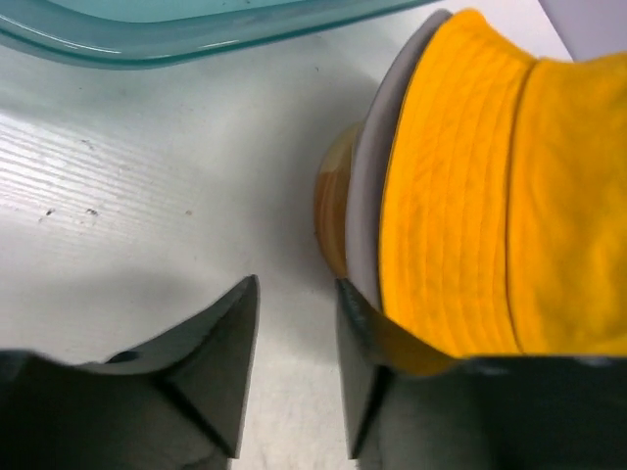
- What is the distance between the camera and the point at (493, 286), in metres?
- 0.172 m.
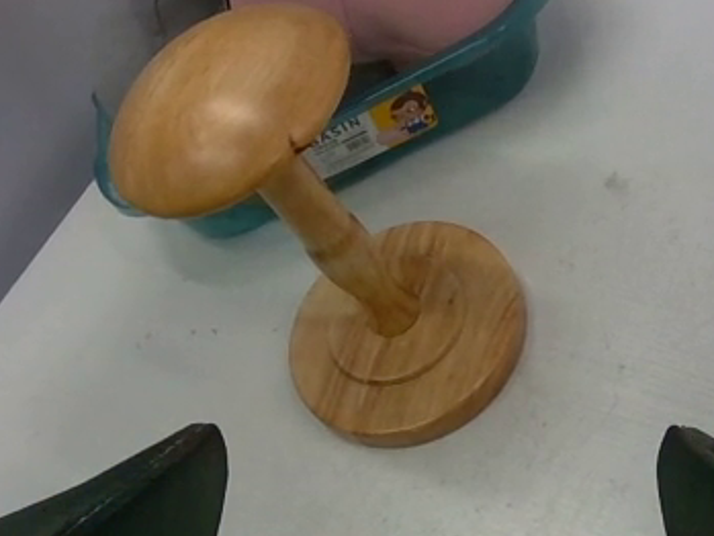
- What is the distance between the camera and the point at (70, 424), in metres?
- 0.612 m.
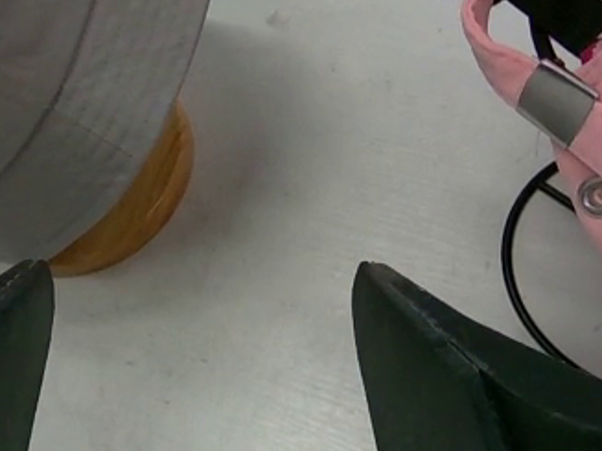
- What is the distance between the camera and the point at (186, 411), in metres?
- 0.384 m.
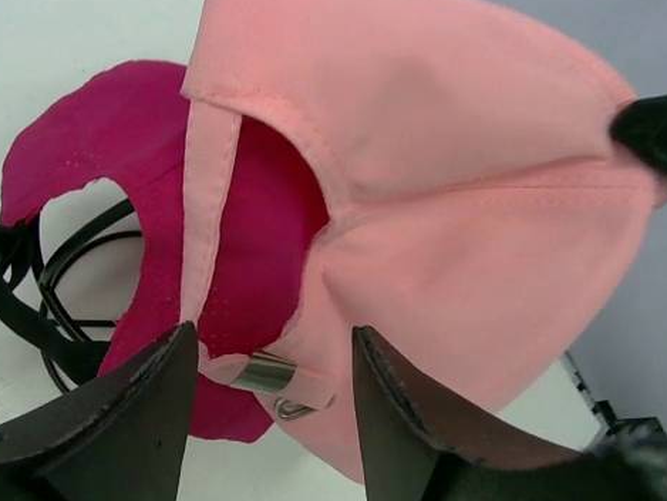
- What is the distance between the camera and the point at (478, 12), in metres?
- 0.166 m.
